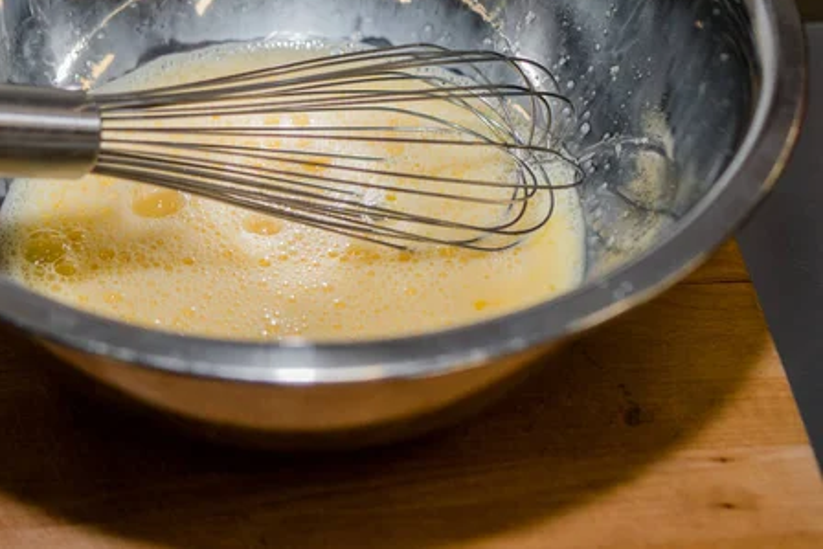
the wire whisk at (359,144) est. width: 6.4 centimeters
camera depth of the wire whisk at (359,144): 61.9 centimeters
